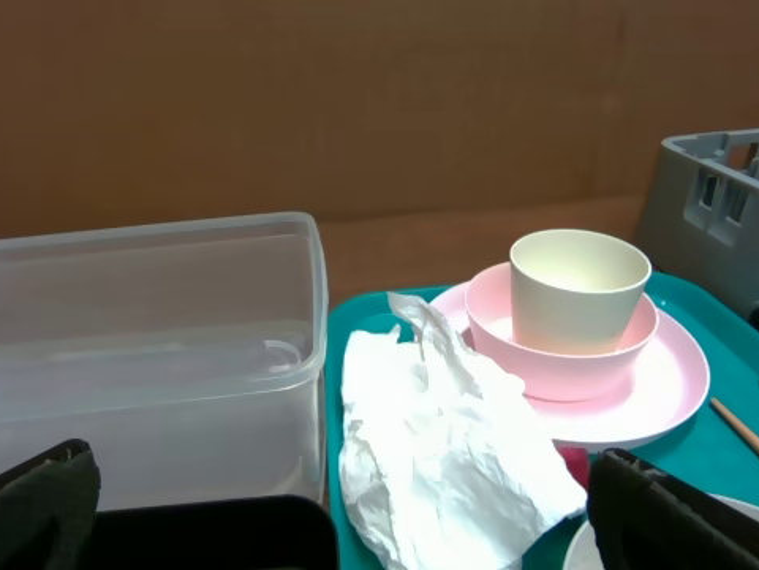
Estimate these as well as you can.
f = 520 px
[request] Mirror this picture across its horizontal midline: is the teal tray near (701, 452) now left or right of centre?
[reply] Right.
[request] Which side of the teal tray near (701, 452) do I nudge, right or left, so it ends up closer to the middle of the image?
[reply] Right.
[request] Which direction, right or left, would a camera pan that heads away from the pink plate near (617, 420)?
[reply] Left.
